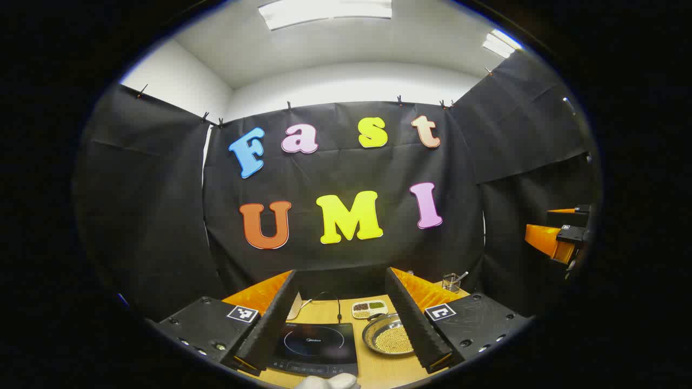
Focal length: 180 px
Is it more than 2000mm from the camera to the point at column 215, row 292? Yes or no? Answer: No
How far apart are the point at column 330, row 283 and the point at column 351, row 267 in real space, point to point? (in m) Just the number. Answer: 0.163
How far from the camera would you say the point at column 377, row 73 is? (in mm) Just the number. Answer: 1325
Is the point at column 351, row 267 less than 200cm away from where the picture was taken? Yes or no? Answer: Yes
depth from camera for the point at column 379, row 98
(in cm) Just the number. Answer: 113.7
